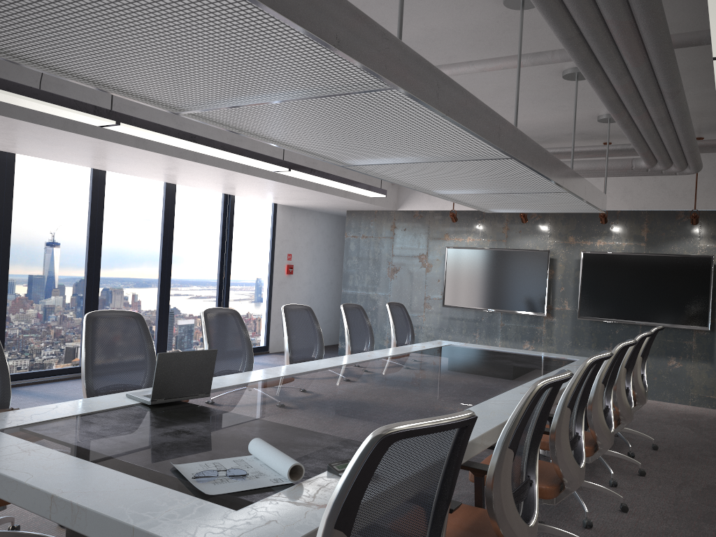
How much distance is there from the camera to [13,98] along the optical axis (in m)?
3.84

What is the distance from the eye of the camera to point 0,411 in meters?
3.03

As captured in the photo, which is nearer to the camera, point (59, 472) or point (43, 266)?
point (59, 472)

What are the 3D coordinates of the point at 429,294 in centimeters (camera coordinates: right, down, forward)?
(116, 41, 1000)

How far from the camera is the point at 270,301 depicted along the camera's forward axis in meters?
10.6

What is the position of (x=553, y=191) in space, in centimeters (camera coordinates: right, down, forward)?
(172, -68, 546)

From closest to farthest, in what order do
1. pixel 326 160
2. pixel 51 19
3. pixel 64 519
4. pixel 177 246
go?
pixel 64 519
pixel 51 19
pixel 326 160
pixel 177 246

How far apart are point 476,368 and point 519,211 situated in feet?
9.00

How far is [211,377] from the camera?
3462 millimetres

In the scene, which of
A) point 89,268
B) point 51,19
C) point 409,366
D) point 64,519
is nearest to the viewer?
point 64,519

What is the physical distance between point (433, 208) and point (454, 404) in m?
6.60

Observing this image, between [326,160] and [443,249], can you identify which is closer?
[326,160]

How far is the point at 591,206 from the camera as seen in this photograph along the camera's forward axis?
21.3 ft

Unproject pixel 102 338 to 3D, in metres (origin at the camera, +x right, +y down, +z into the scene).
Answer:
(-1.58, 0.43, 3.84)

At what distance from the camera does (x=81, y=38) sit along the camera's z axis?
90.7 inches

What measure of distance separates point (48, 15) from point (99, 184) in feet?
19.8

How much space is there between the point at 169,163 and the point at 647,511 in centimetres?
548

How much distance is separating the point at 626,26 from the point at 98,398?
333 centimetres

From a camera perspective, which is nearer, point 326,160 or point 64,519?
point 64,519

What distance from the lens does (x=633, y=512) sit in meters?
4.15

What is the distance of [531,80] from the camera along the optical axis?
573 cm

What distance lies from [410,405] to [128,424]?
1.55m

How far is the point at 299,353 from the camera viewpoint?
5.52 metres
